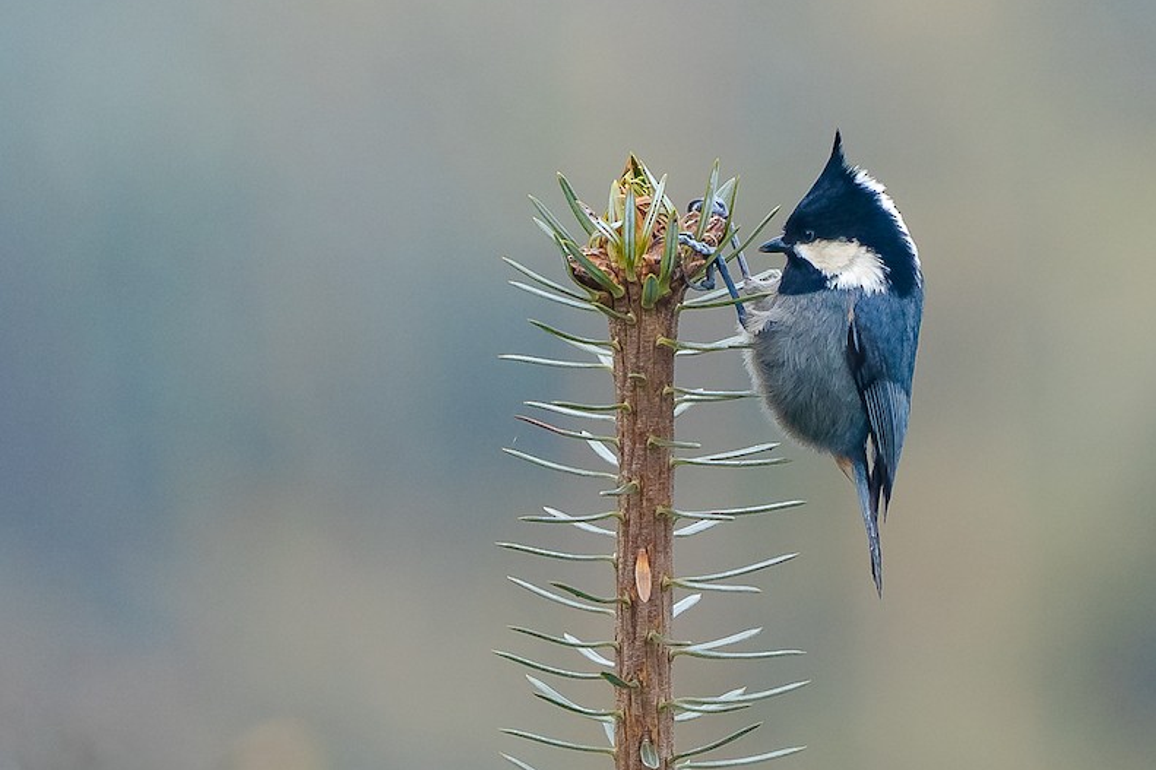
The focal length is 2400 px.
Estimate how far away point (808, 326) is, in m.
0.553
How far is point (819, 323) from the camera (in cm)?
55.3
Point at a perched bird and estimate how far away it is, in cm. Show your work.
Pixel: (843, 332)
Opposite edges: (836, 136), (879, 588)
Apparent size = sqrt((879 - 836)^2 + (588 - 136)^2) = 454 px
Real size ≈ 10.4 cm
Depth = focal length * real size / apparent size = 2400 * 10.4 / 454 = 55.0 cm
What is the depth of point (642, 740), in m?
0.360
